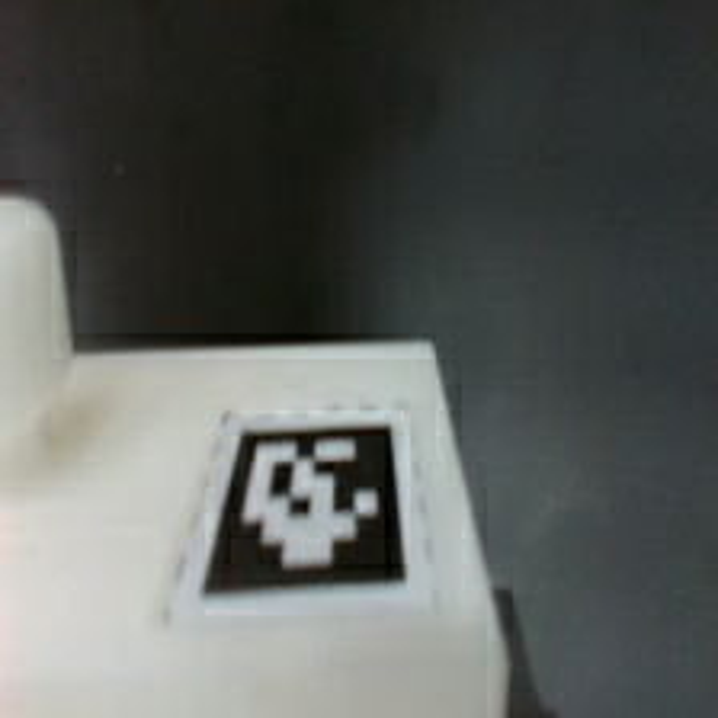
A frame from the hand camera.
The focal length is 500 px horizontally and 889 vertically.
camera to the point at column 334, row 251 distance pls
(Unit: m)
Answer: About 0.128 metres from the camera.
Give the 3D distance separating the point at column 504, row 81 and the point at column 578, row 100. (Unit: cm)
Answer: approx 1.8 centimetres
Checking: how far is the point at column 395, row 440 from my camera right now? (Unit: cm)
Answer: About 6.4 centimetres from the camera.
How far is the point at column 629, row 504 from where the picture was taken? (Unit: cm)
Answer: 14.7 centimetres or so.
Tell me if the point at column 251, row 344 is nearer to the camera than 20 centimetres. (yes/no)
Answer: yes
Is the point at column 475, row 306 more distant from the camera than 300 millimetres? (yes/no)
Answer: no
